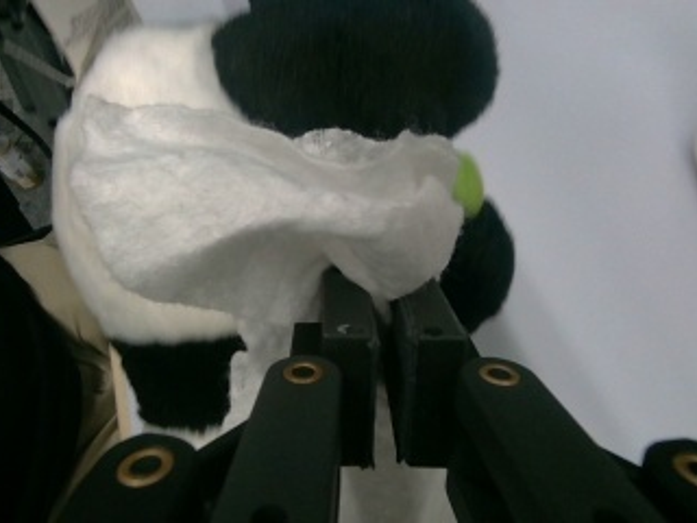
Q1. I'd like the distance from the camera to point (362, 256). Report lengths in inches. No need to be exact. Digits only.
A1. 4

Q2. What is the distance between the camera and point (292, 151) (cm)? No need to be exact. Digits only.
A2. 9

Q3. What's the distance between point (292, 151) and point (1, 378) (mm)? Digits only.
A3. 327

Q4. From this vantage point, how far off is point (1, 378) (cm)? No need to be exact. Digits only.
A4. 31

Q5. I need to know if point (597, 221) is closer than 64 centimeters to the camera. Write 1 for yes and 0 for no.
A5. 1

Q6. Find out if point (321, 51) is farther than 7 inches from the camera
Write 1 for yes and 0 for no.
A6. 0

